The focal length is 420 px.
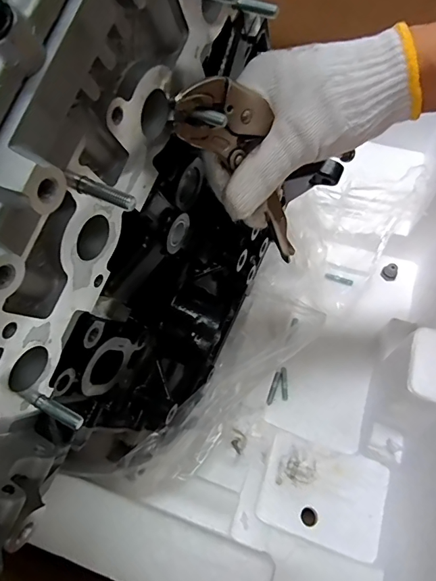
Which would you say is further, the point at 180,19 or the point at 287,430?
the point at 287,430

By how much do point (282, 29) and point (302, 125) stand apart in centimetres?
49.2

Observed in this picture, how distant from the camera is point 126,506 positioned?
354 millimetres

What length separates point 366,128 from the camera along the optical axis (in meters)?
0.266

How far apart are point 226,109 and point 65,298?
14.5 cm

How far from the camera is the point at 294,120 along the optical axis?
25.8cm

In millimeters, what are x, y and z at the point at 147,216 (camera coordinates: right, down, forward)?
(-47, -50, 282)

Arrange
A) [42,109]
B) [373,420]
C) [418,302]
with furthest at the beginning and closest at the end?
1. [418,302]
2. [373,420]
3. [42,109]

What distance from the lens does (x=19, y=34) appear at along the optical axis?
0.127 meters

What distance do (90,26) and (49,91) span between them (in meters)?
0.028

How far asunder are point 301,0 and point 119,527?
0.702 m

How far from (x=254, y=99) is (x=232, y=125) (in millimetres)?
22

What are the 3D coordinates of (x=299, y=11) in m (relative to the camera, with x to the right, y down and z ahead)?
(0.121, -0.414, 0.621)

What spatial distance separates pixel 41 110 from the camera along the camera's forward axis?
0.139 meters

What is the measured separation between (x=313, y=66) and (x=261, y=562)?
0.367 metres

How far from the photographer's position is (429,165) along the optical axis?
0.573 meters

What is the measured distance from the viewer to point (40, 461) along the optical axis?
220 millimetres

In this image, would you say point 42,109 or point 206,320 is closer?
point 42,109

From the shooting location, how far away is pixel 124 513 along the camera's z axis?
0.349 meters

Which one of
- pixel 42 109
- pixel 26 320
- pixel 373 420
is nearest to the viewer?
pixel 42 109

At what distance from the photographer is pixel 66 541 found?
33.4cm

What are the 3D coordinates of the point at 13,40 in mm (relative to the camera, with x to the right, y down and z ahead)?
(-60, -74, 126)

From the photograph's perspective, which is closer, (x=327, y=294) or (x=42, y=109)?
(x=42, y=109)
